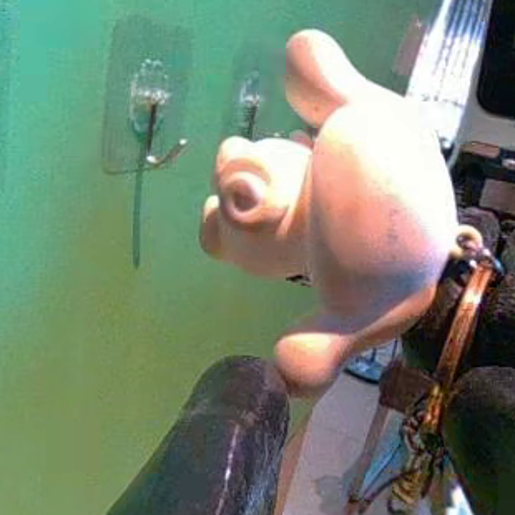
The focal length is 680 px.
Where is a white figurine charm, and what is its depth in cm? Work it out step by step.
Location: (351, 208)
Opposite edges: (236, 265), (425, 128)
Size in the image = √((425 − 236)² + (265 − 128)²) = 233 px
Physical size ≈ 3.6 cm
Depth = focal length × physical size / size in the image = 680 × 3.6 / 233 = 10.5 cm
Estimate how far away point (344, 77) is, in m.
0.105
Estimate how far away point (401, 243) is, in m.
0.096
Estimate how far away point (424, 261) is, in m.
0.098
